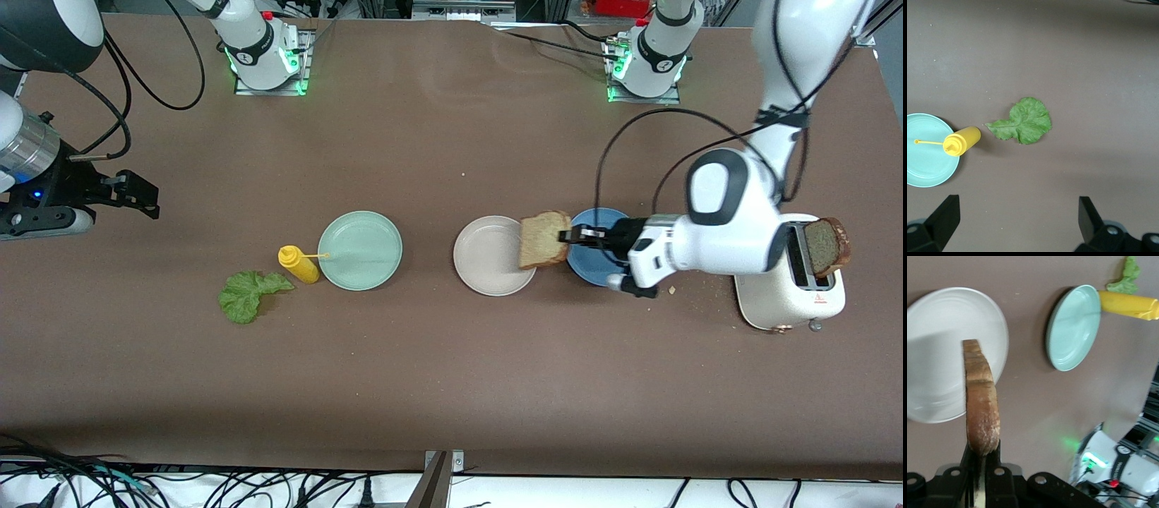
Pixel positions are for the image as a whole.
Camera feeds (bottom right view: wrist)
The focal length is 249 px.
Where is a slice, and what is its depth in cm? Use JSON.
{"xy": [982, 408], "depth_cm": 14.5}
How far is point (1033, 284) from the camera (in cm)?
45.9
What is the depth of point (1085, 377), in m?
0.757
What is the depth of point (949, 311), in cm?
34.4
